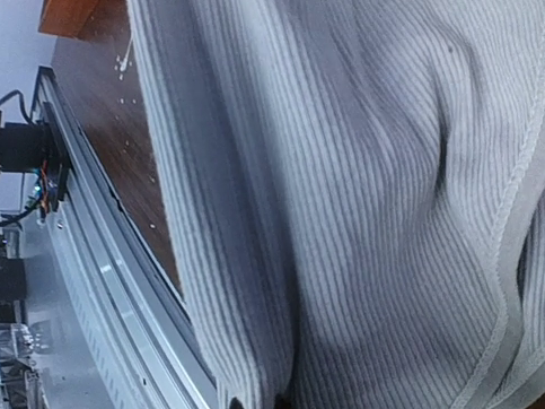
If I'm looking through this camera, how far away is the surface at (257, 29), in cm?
8.1 cm
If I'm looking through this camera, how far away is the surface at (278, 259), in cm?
8.6 cm
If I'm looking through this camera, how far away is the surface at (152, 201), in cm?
21.9 cm
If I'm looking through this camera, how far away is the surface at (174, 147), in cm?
7.7 cm
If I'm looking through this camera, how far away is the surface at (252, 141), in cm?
8.7 cm
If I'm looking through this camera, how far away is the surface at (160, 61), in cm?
7.8 cm
